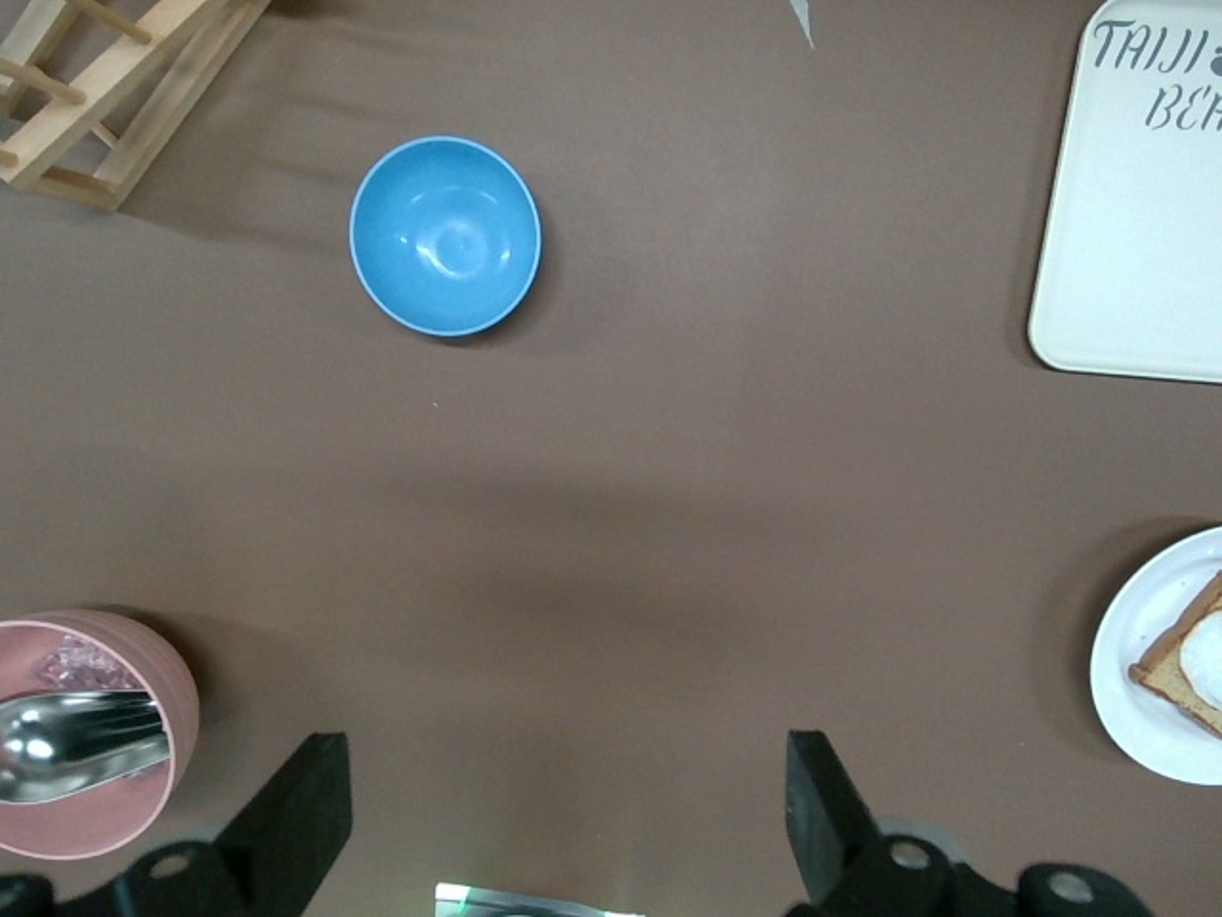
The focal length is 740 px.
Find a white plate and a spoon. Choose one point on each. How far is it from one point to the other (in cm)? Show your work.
White plate: at (1148, 726), depth ≈ 60.6 cm
Spoon: at (65, 740), depth ≈ 58.5 cm
Offset across the image ≈ 87.9 cm
Depth offset = 60.6 − 58.5 = 2.1 cm
Distance = √(offset across the image² + depth offset²) = √(87.9² + 2.1²) = 87.9 cm
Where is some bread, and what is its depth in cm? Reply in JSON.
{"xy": [1180, 663], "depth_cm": 58.6}
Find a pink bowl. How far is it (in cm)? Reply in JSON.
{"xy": [90, 822], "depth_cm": 59.2}
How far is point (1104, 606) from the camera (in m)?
0.605
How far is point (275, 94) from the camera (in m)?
0.548
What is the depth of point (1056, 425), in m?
0.578
